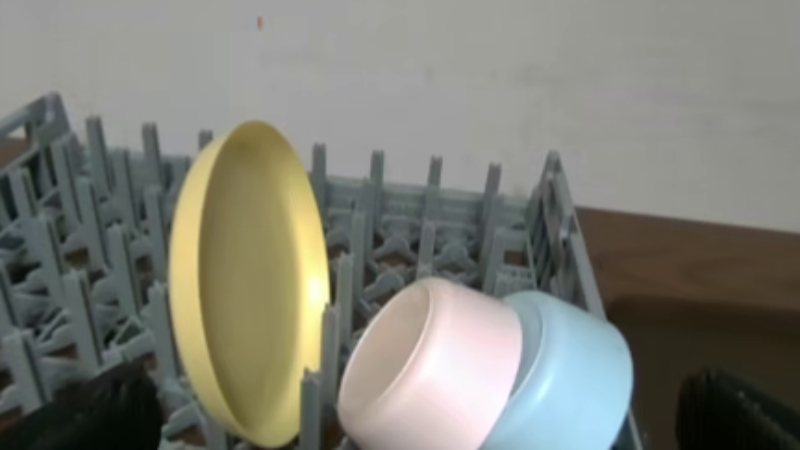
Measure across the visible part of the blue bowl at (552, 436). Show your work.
True span ~ 5.5 cm
Opposite edges: (511, 395), (623, 420)
Span in pixels = sqrt((623 - 511)**2 + (420 - 395)**2) = 115 px
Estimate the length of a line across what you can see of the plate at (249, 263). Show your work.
True span ~ 17.0 cm
Opposite edges: (249, 123), (249, 439)
Span in pixels = 439 - 123 = 316 px
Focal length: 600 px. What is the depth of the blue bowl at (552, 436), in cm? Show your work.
Depth = focal length * true span / span in pixels = 600 * 5.5 / 115 = 28.7 cm
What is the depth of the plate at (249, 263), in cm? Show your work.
Depth = focal length * true span / span in pixels = 600 * 17.0 / 316 = 32.3 cm
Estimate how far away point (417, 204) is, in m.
0.600
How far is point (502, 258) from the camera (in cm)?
52.2
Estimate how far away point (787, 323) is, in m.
0.519
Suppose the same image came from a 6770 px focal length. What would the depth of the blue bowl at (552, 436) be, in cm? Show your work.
Depth = focal length * true span / span in pixels = 6770 * 5.5 / 115 = 323.8 cm
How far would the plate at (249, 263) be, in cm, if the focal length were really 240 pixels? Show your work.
Depth = focal length * true span / span in pixels = 240 * 17.0 / 316 = 12.9 cm
